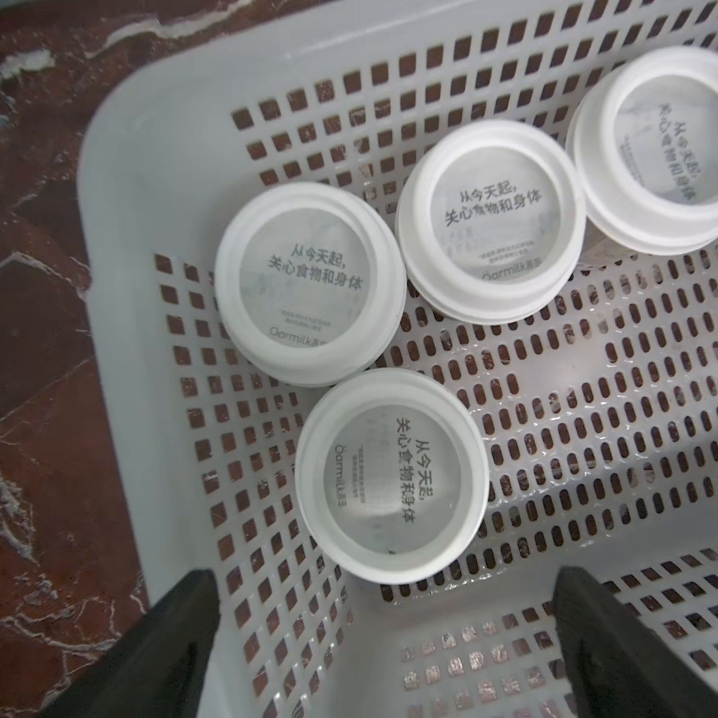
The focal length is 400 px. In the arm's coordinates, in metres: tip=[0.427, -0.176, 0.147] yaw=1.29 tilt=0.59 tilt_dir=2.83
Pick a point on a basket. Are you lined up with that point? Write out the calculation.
Basket: at (122, 186)
Going straight down, the gripper lands at: (381, 524)
Error right in the picture ≈ -0.084 m
Error up in the picture ≈ 0.106 m
Picture right, in the arm's axes = (cos(yaw), sin(yaw)) = (cos(1.29), sin(1.29)) = (0.277, 0.961)
Picture up, in the arm's axes = (-sin(yaw), cos(yaw)) = (-0.961, 0.277)
Move = error right · picture right + error up · picture up = -0.084 · (0.277, 0.961) + 0.106 · (-0.961, 0.277) = (-0.125, -0.051) m
Goal = tip + move = (0.427, -0.176) + (-0.125, -0.051) = (0.302, -0.227) m
Distance to move = √((-0.125)² + (-0.051)²) = 0.135 m
Lined up (within 0.02 m)? 0.135 ≥ 0.02, so no
